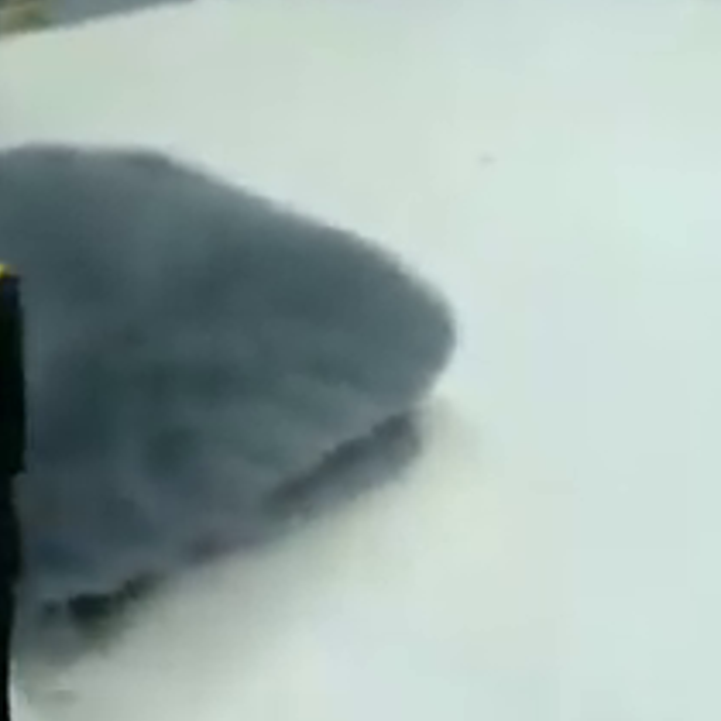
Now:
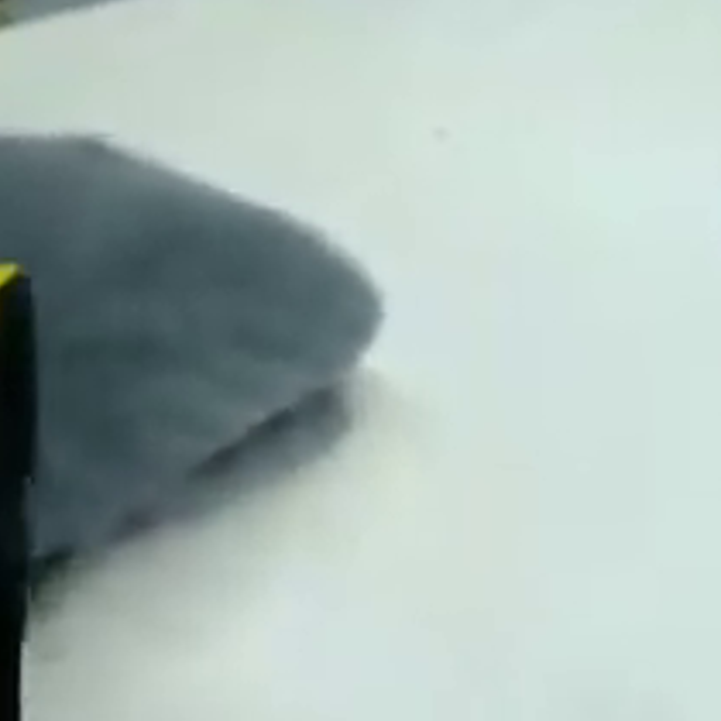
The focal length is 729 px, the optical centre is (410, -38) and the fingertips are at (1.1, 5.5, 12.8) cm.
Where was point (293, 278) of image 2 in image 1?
[368, 304]
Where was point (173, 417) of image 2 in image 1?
[243, 444]
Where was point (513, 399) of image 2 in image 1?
[575, 428]
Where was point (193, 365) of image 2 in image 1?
[262, 391]
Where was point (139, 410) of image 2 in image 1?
[207, 437]
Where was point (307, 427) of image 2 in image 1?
[379, 455]
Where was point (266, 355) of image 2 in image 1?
[334, 380]
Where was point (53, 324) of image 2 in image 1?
[111, 345]
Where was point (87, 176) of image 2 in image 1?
[147, 191]
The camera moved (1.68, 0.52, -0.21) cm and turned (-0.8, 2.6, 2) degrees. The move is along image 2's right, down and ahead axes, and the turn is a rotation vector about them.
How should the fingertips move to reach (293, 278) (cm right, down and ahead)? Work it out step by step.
In image 1: (368, 304)
Lens distortion: too large to triangulate
Depth by eye: about 21.2 cm
Right of the camera: about -3.7 cm
Down from the camera: about 9.9 cm
Offset = (right, down, depth) - fingertips = (-3.7, 9.9, 21.2) - (1.1, 5.5, 12.8) = (-4.8, 4.4, 8.4) cm
Between the fingers? no
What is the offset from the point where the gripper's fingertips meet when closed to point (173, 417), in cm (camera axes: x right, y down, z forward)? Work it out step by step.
In image 1: (243, 444)
Lens distortion: too large to triangulate
Depth by eye: about 15.5 cm
Right of the camera: about -6.1 cm
Down from the camera: about 11.8 cm
Offset = (right, down, depth) - fingertips = (-6.1, 11.8, 15.5) - (1.1, 5.5, 12.8) = (-7.2, 6.3, 2.7) cm
Between the fingers? no
